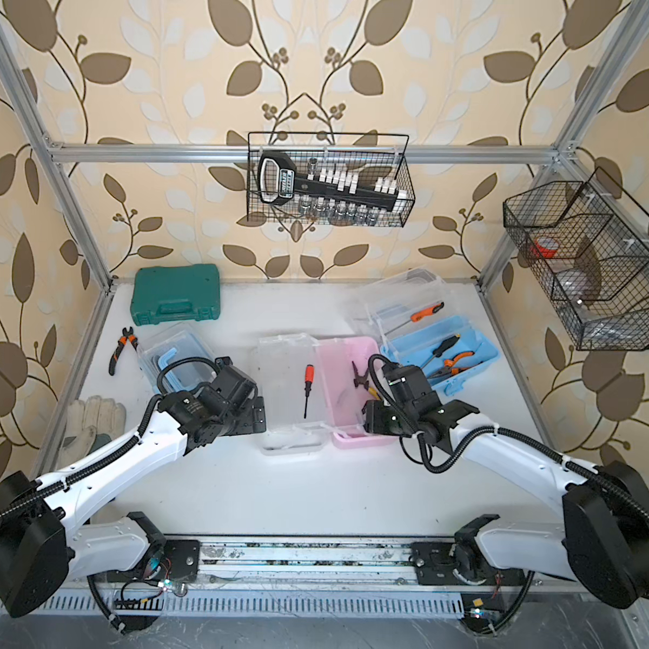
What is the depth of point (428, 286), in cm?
108.5
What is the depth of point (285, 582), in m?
0.73
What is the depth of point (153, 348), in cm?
95.8
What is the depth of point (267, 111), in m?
0.88
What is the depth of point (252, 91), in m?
0.84
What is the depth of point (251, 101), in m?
0.86
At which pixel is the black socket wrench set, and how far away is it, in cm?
(327, 195), 86.7 cm
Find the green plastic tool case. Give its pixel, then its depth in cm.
(163, 293), 115.8 cm
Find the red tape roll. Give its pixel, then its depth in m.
(545, 247), 0.820 m
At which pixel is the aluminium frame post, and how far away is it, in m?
(31, 103), 0.858 m
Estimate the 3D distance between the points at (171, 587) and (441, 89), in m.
1.12
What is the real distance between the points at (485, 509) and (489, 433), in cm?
35.8
